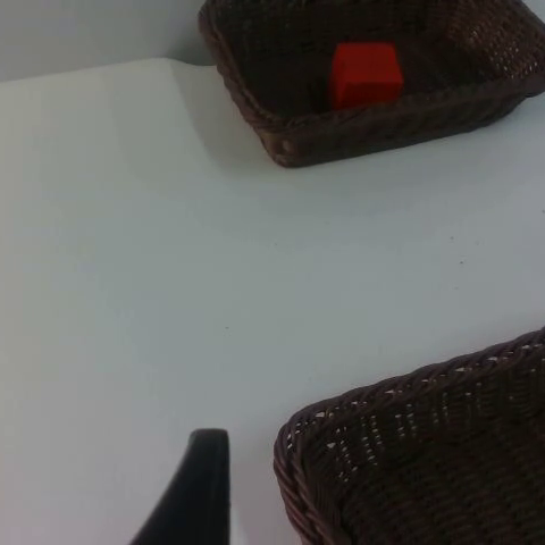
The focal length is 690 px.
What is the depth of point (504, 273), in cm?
54.1
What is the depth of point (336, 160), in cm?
61.5
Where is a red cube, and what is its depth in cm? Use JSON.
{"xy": [367, 76], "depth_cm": 57.8}
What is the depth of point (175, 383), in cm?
48.2
